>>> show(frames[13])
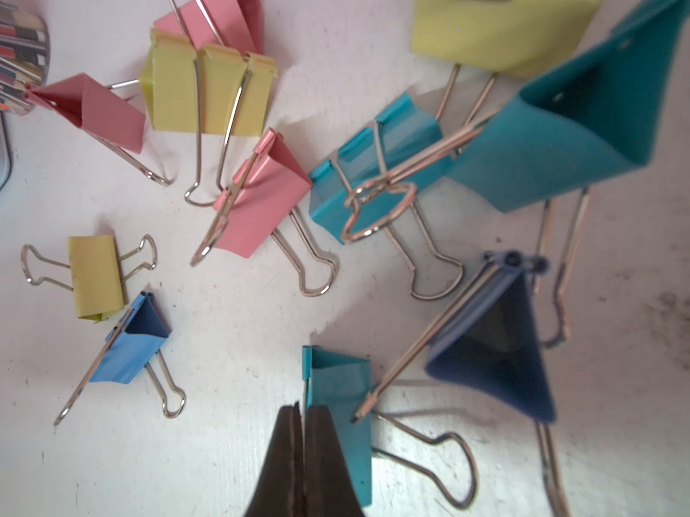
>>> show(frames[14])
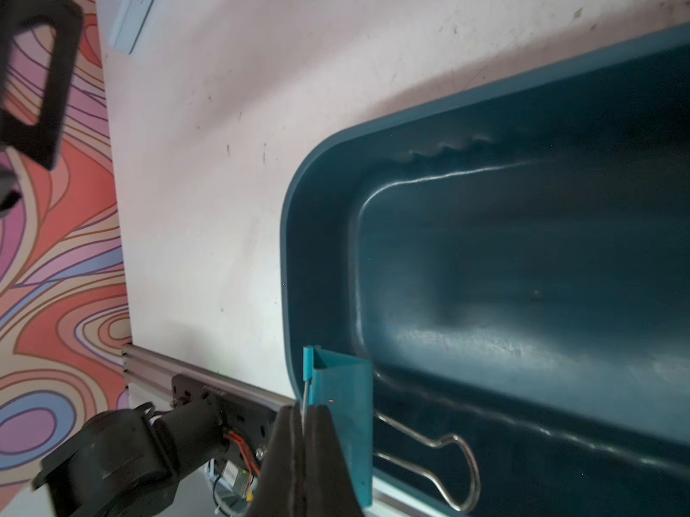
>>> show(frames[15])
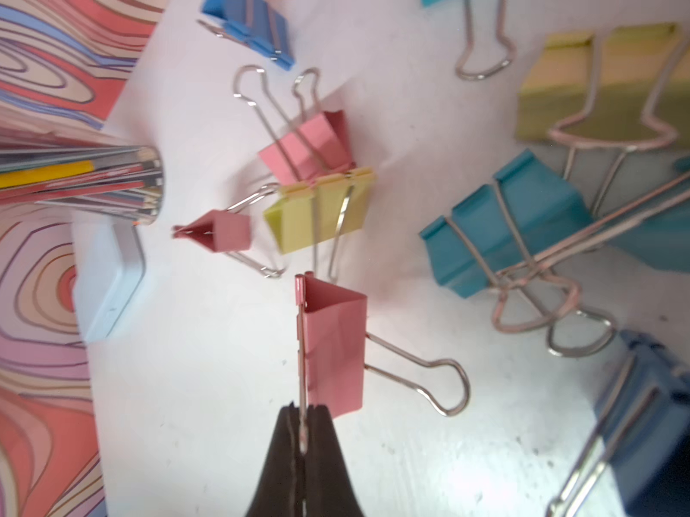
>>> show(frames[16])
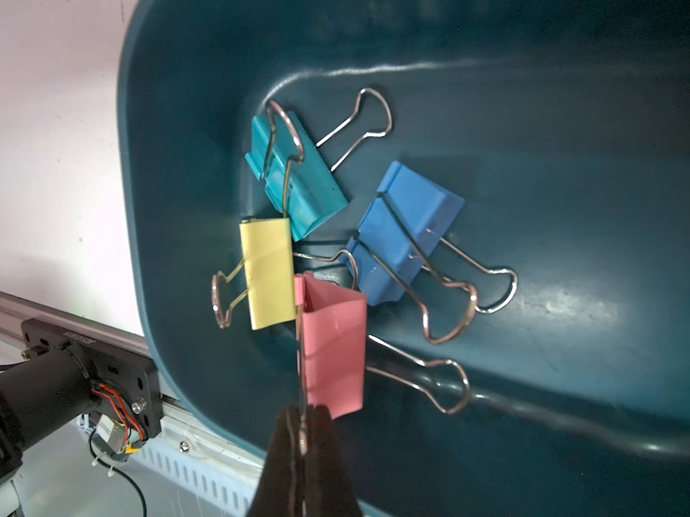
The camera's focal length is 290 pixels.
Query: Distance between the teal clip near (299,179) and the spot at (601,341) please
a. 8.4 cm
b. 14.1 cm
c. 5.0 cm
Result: b.
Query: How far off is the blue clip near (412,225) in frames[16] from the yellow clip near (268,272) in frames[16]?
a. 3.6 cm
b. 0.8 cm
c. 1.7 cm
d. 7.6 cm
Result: d.
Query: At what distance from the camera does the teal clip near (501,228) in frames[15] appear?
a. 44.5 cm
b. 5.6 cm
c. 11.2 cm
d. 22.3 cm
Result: c.
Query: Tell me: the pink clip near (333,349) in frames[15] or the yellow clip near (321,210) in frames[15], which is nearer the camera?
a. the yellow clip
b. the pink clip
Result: b.
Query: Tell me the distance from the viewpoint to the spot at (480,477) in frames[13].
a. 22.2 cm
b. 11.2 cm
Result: b.
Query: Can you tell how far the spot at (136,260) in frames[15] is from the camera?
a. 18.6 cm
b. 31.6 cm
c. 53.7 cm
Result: b.
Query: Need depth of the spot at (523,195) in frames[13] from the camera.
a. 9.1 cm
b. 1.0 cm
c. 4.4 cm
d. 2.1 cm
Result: a.
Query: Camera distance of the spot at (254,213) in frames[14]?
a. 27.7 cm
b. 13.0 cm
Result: a.
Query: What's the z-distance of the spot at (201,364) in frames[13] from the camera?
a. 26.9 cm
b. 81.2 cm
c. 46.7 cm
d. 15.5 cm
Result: d.
